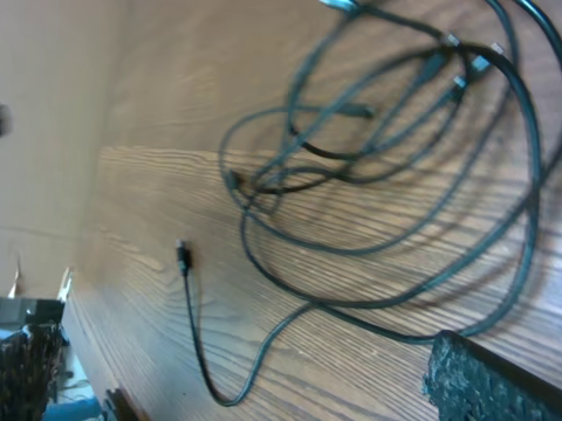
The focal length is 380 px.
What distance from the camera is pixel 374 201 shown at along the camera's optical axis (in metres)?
0.281

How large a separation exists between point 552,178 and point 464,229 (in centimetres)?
5.0

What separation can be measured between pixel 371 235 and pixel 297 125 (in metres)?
0.134

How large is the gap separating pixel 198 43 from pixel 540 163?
48.1 cm

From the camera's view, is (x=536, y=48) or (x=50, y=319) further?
(x=50, y=319)

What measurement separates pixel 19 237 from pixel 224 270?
0.621 m

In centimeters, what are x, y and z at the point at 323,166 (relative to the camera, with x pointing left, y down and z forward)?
(-3.5, -3.7, 32.4)

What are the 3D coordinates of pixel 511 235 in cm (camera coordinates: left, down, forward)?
(-12.3, 1.4, 21.5)

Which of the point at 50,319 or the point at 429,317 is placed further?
the point at 50,319

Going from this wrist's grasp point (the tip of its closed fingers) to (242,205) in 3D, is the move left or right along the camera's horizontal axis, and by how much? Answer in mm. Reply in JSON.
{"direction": "left", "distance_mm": 32}

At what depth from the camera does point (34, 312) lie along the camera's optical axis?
3.117 metres

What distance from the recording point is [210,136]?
47.5 cm

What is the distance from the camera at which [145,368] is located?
0.493m

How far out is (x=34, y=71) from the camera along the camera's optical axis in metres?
0.752

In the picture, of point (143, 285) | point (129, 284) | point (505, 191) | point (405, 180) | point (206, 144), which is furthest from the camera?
point (129, 284)

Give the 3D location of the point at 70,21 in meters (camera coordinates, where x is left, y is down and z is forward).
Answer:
(0.458, -0.412, 0.782)

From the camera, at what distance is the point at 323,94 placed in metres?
0.339

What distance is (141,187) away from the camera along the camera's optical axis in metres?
0.616

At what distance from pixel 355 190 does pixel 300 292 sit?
9.4 centimetres

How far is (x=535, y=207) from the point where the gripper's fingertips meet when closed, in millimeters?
186

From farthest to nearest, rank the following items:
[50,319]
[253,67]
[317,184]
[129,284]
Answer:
[50,319] > [129,284] > [253,67] > [317,184]

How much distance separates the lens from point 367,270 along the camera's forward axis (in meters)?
0.276

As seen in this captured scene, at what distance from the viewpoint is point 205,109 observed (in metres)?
0.495

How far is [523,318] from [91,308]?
0.699 metres

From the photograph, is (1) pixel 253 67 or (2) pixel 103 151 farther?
(2) pixel 103 151

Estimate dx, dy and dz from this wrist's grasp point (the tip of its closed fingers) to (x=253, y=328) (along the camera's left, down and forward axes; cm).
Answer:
(1.7, 7.5, 25.7)

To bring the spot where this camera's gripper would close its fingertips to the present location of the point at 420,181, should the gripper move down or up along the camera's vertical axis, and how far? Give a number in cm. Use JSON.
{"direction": "up", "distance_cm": 5.3}
